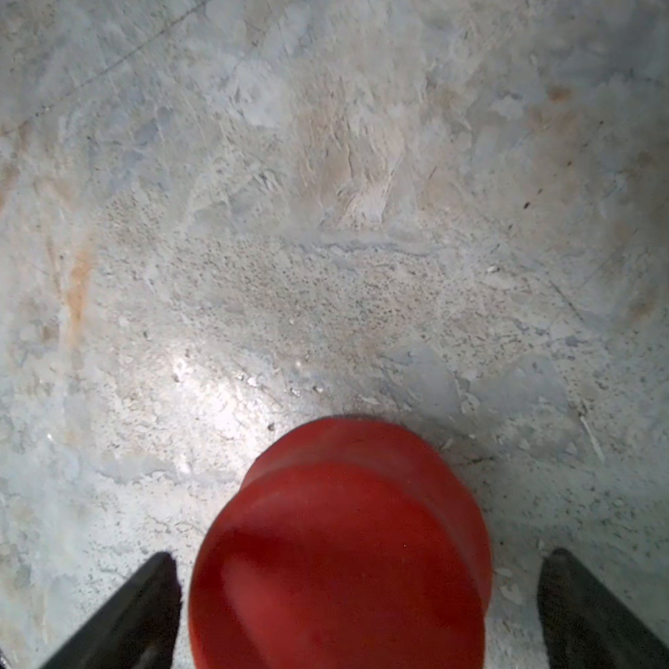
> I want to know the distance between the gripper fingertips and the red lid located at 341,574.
0.5 in
